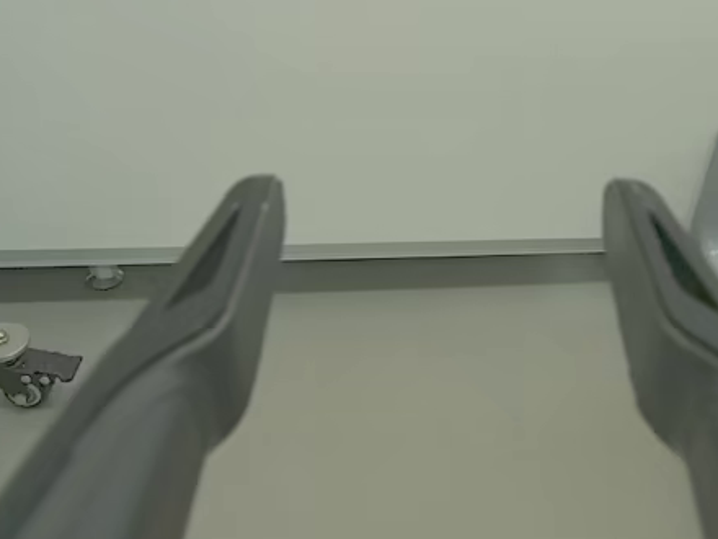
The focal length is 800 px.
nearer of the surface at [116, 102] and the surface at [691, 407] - the surface at [691, 407]
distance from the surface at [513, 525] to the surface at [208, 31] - 50.4 cm
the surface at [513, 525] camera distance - 70.0 cm
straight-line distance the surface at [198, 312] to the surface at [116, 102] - 70.8 cm
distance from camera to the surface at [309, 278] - 94.3 cm
